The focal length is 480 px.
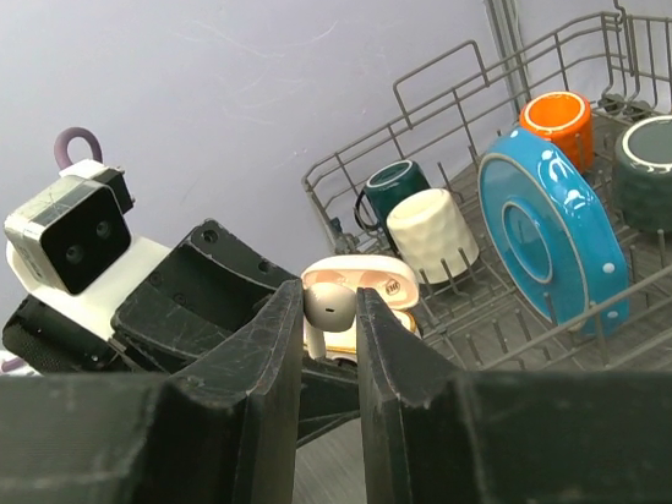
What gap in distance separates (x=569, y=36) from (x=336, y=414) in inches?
28.89

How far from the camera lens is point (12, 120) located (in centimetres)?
54.9

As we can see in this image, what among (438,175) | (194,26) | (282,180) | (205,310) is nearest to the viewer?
(205,310)

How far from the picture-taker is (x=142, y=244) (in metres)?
0.24

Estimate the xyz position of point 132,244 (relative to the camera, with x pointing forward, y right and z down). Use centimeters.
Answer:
(24.2, -10.3, -0.4)

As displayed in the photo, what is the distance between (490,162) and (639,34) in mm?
383

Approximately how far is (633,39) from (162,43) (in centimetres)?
61.6

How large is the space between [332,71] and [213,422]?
71.7 cm

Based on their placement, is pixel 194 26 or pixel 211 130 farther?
pixel 211 130

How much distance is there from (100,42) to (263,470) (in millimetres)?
634

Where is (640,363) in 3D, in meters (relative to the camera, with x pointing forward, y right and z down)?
(0.440, 0.282, 0.104)

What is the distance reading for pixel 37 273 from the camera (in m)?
0.21

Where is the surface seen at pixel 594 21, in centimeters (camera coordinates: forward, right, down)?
(67.3, 37.0, -33.1)

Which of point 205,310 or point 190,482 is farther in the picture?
point 205,310

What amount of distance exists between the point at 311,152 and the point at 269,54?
15.3 cm

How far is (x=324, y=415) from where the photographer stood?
0.20 metres

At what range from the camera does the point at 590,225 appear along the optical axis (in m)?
0.33

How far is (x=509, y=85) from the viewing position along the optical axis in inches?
33.43

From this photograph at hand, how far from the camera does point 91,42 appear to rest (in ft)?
1.83

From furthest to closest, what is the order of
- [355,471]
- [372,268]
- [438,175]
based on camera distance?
[438,175], [355,471], [372,268]

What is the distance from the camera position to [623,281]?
33.7 cm

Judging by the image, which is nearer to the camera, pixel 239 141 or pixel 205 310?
pixel 205 310

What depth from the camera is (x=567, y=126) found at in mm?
562
